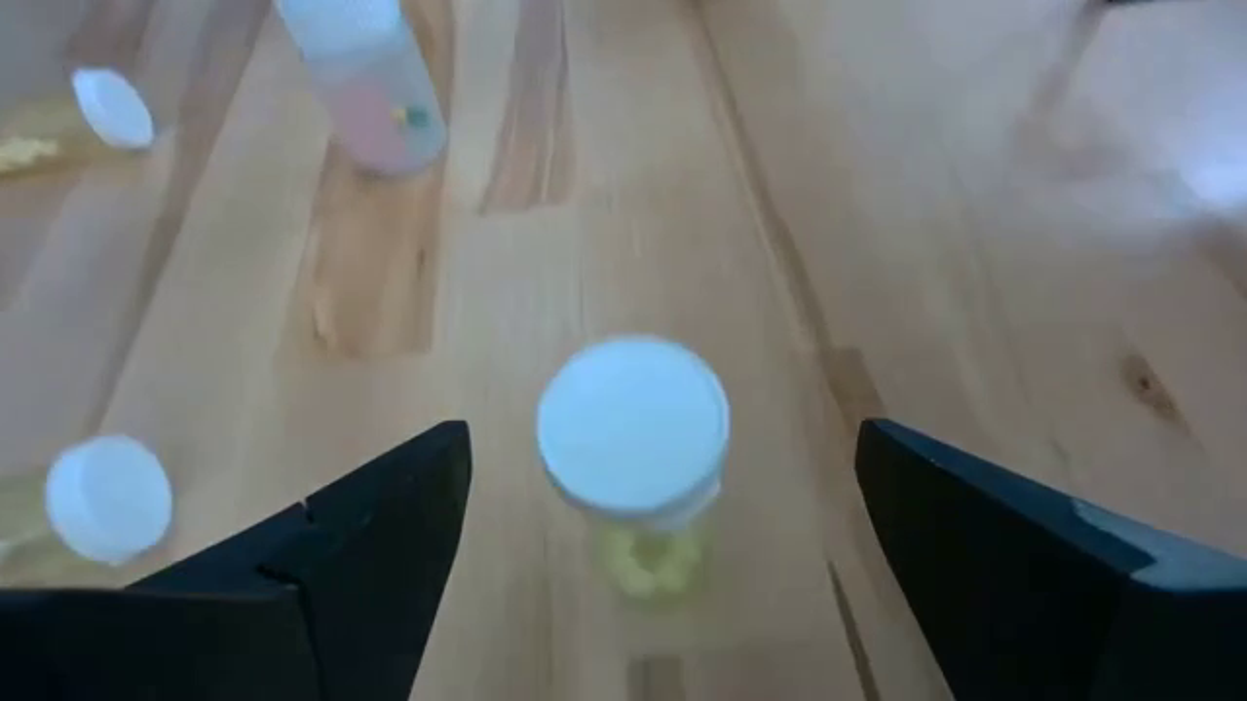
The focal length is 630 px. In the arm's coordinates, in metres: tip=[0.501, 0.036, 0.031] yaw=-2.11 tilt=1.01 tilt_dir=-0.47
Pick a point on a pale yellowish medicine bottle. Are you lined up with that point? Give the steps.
Pale yellowish medicine bottle: at (634, 417)
Going straight down, the gripper lands at: (681, 449)
Gap right in the picture ≈ -0.006 m
Gap up in the picture ≈ -0.005 m (as if seen from straight overhead; perspective puts the point's pixel above the landing spot)
Picture right, in the arm's axes = (cos(yaw), sin(yaw)) = (cos(-2.11), sin(-2.11)) = (-0.513, -0.858)
Picture up, in the arm's axes = (-sin(yaw), cos(yaw)) = (0.858, -0.513)
Move = gap right · picture right + gap up · picture up = -0.006 · (-0.513, -0.858) + (-0.005) · (0.858, -0.513) = (-0.001, 0.008) m
Goal = tip + move = (0.501, 0.036) + (-0.001, 0.008) = (0.500, 0.044) m
Length of the move = √((-0.001)² + 0.008²) = 0.008 m
Lined up (within 0.02 m)? 0.008 < 0.02, so yes
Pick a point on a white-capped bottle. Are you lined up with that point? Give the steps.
White-capped bottle: at (353, 32)
Going straight down, the gripper lands at: (681, 449)
Gap right in the picture ≈ -0.085 m
Gap up in the picture ≈ 0.124 m
Picture right, in the arm's axes = (cos(yaw), sin(yaw)) = (cos(-2.11), sin(-2.11)) = (-0.513, -0.858)
Picture up, in the arm's axes = (-sin(yaw), cos(yaw)) = (0.858, -0.513)
Move = gap right · picture right + gap up · picture up = -0.085 · (-0.513, -0.858) + 0.124 · (0.858, -0.513) = (0.150, 0.009) m
Goal = tip + move = (0.501, 0.036) + (0.150, 0.009) = (0.651, 0.045) m
Length of the move = √(0.150² + 0.009²) = 0.150 m
Lined up (within 0.02 m)? 0.150 ≥ 0.02, so no
